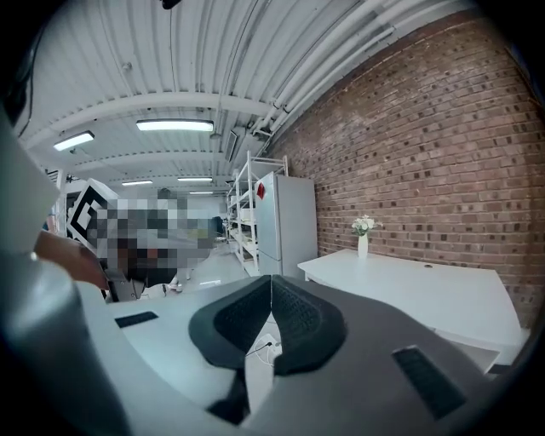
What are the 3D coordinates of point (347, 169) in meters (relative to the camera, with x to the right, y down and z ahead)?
(0.716, -0.459, 1.118)

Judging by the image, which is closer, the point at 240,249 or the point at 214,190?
the point at 240,249

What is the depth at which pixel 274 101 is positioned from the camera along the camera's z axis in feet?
4.513

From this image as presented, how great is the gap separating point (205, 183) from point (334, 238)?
4.979 m

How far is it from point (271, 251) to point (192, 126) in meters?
2.128

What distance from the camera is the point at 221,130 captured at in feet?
7.860

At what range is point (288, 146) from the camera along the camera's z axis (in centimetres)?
200.8

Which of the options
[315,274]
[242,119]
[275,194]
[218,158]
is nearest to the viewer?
[315,274]

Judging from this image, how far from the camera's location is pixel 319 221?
1.512m

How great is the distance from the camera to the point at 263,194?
4.551 feet

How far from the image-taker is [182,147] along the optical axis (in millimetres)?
2745

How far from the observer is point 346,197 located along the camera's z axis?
3.806 feet

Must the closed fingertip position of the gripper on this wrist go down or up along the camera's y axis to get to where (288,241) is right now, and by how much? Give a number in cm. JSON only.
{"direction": "down", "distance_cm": 19.8}

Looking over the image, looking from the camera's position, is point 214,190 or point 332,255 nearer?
point 332,255

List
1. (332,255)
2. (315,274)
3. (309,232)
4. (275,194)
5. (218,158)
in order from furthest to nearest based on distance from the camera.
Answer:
1. (218,158)
2. (309,232)
3. (275,194)
4. (332,255)
5. (315,274)

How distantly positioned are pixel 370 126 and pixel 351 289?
1254mm

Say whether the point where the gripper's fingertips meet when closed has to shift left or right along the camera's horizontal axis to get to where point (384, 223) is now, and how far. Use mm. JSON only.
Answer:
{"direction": "right", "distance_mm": 890}

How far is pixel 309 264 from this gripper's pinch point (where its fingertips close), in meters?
0.904

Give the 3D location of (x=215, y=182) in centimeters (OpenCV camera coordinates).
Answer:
(-228.7, -134.1, 482.4)

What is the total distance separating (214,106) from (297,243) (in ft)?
7.265

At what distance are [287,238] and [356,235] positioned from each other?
26.10 inches

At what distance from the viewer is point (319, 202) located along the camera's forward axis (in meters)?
1.493

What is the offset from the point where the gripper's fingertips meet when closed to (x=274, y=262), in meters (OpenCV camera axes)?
(0.021, 0.415, 1.150)

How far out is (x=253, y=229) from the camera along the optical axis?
1.676m

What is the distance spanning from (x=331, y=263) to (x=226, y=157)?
347.0cm

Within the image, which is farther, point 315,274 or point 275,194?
point 275,194

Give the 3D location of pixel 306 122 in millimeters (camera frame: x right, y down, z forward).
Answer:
(469, -1310, 1539)
